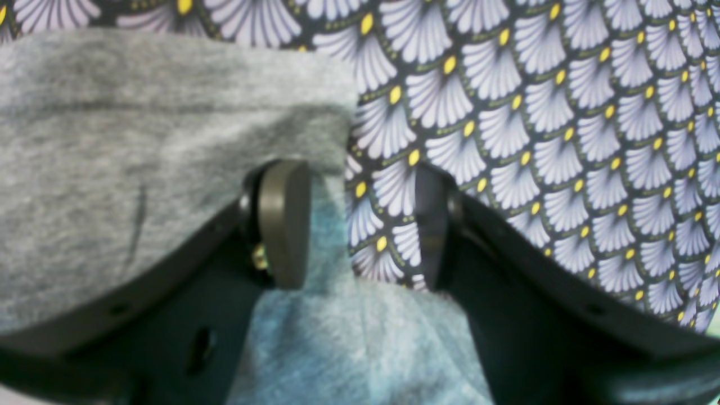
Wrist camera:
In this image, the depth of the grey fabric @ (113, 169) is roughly 10.0 cm.
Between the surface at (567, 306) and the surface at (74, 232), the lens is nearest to the surface at (567, 306).
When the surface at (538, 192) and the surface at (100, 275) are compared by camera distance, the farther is the surface at (538, 192).
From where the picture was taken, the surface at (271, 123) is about 11.1 cm away.
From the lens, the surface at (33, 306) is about 10.3 cm away.
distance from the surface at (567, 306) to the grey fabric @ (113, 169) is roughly 13.0 cm
